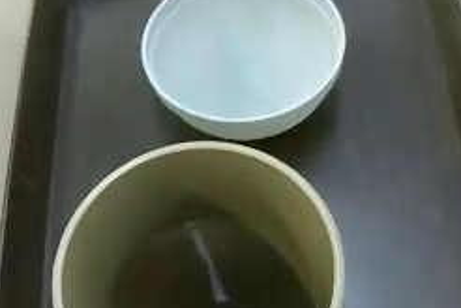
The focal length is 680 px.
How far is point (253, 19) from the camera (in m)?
0.41
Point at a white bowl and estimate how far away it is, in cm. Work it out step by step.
Location: (244, 44)
Endpoints: (141, 53), (342, 53)
Size in the image = 342 - 141 = 201 px
Real size ≈ 11.5 cm
Depth = focal length · real size / size in the image = 680 · 11.5 / 201 = 38.9 cm
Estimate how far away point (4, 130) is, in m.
0.43
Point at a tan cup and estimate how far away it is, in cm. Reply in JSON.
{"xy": [231, 179], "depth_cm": 22.9}
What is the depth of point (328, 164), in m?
0.39
